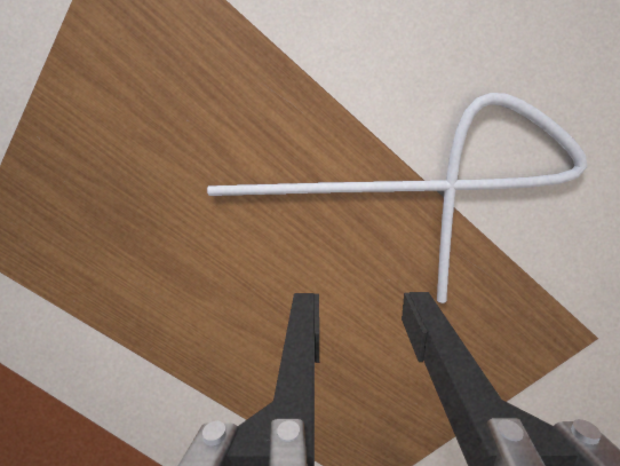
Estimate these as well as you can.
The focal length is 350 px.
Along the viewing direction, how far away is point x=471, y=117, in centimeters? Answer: about 19.7 cm
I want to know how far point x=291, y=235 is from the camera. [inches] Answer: about 9.2 in
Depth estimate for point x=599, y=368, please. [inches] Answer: about 10.3 in
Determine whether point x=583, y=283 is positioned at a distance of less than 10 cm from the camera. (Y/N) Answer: N
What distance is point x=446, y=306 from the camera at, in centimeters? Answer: about 24.7 cm
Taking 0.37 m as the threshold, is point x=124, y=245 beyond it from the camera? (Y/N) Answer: N
